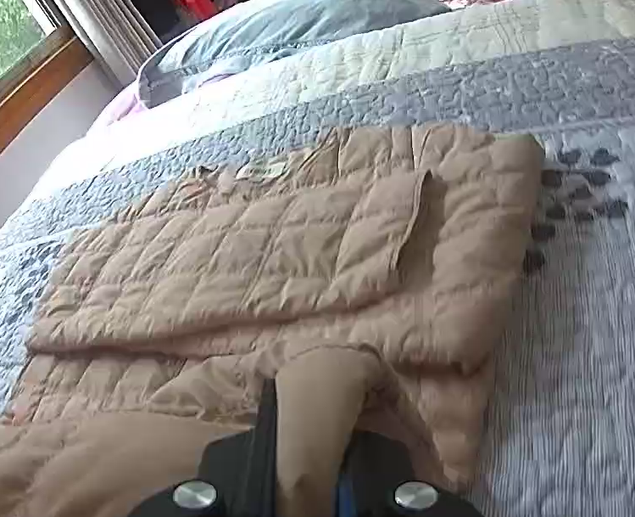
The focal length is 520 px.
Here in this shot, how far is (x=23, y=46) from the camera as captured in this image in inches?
73.89

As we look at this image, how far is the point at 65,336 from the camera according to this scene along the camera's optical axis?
18.44 inches

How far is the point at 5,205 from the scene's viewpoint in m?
1.62

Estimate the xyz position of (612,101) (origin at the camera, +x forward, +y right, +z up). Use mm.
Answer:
(405, 270, 144)

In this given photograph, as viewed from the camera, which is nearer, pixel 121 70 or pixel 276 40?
pixel 276 40

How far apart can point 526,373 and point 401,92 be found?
379 mm

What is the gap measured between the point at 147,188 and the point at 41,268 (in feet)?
0.66

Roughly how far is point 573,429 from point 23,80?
85.52 inches

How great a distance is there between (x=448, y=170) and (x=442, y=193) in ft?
0.08

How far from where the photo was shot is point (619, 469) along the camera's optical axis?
219 mm

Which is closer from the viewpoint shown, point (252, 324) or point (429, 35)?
point (252, 324)

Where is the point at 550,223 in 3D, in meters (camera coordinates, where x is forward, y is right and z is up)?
(0.351, 0.169, 0.026)

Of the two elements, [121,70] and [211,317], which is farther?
[121,70]

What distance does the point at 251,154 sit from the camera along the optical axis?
616 millimetres

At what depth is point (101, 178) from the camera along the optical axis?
80.2 cm

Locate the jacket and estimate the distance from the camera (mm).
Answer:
[270,257], 408 mm

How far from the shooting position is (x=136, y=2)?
2.14 m

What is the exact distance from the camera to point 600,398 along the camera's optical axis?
9.89 inches
